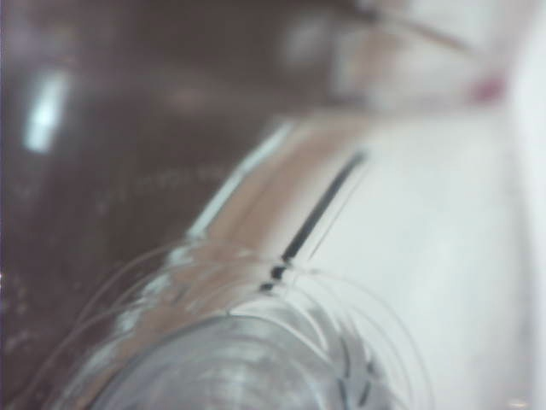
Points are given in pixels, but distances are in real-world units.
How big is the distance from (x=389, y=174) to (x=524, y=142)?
0.087 meters

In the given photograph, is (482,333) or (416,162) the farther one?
(416,162)

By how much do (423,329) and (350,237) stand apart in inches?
3.40

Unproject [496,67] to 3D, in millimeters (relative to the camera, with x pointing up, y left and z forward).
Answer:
(105, -163, 293)

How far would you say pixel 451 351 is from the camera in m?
0.190

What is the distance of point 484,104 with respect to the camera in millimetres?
277

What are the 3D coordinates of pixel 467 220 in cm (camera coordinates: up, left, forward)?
(-0.9, -11.0, 22.9)

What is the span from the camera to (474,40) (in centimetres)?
32.7

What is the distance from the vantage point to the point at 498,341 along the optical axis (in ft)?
0.594

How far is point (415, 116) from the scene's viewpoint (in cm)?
31.3

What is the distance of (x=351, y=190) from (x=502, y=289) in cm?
13.4

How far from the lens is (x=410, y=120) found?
31.4cm

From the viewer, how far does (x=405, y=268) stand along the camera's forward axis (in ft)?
0.767

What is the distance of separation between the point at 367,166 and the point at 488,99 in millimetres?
96

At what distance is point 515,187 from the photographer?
0.223 meters

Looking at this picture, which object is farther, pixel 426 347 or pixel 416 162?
pixel 416 162

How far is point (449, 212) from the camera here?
0.240 m

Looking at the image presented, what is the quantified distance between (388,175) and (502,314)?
131mm

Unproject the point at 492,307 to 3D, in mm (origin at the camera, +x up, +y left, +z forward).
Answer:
(-50, -104, 192)

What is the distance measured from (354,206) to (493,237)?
101 millimetres
